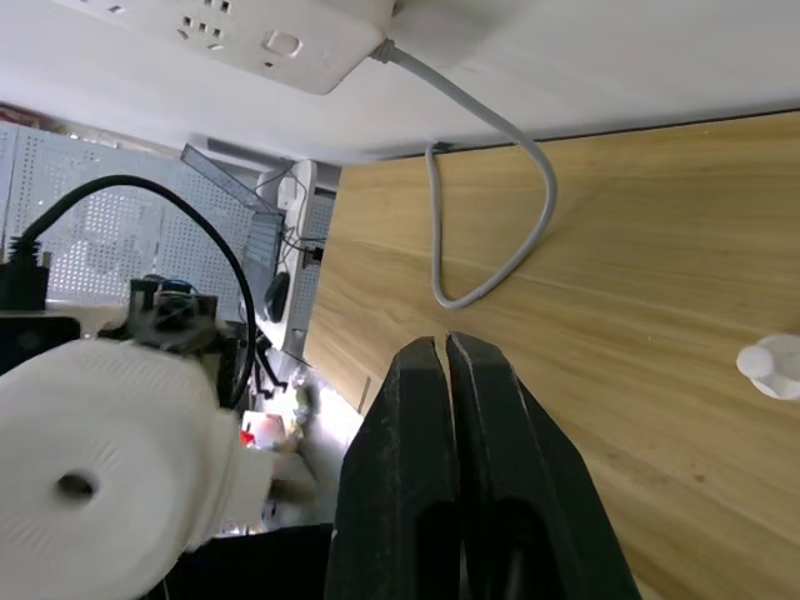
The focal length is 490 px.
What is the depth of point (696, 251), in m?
0.250
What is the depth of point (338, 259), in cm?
70.8
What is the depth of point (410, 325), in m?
0.489
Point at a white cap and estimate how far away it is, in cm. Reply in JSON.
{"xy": [754, 361], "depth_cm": 20.3}
